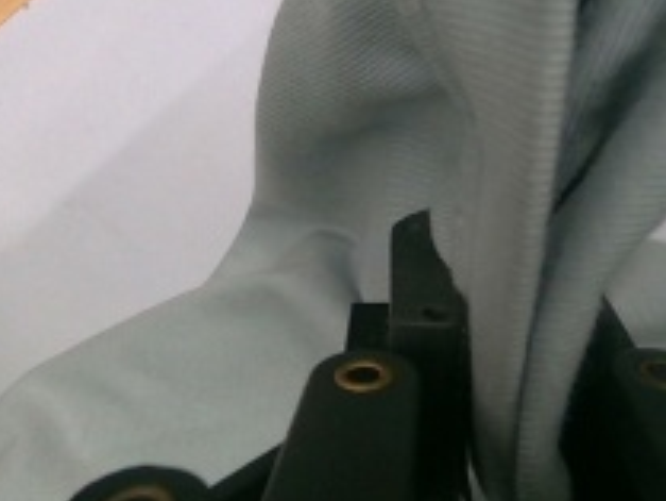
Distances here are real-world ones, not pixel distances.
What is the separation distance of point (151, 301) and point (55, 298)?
46 mm

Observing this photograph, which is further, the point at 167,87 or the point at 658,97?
the point at 167,87

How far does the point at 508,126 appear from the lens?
68 millimetres

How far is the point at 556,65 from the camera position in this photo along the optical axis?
60 millimetres

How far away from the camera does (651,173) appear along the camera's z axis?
0.212 ft

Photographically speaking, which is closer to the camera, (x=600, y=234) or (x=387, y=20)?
(x=600, y=234)

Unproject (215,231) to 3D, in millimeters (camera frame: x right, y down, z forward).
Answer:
(-55, -9, 335)

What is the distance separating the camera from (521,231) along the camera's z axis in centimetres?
6.9

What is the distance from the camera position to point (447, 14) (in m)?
0.072

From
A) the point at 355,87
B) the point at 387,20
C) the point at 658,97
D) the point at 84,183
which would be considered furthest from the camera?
the point at 84,183

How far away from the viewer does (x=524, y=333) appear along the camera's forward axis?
0.240 feet

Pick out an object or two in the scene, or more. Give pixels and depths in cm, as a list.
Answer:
- shirt (521, 132): 6.6 cm

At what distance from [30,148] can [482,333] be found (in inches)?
12.69

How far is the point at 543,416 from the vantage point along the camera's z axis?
0.075 m

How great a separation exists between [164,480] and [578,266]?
45 millimetres

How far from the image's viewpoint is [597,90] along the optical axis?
6.6cm

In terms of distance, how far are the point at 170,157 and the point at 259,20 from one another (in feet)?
0.266

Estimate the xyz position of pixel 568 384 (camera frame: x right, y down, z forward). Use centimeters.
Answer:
(2.6, 1.5, 7.4)
